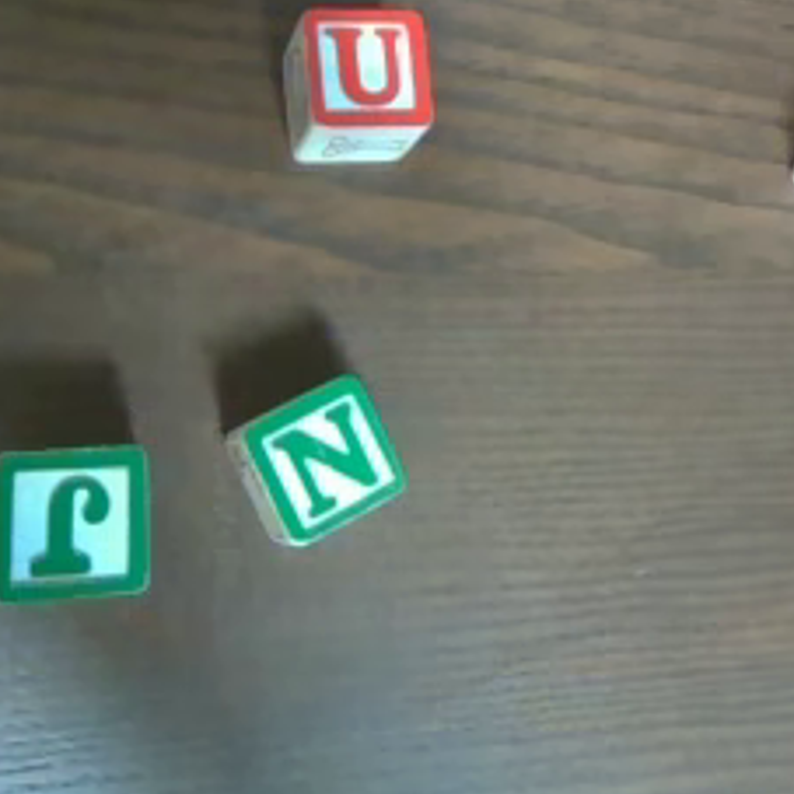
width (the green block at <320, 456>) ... 1.3 inches
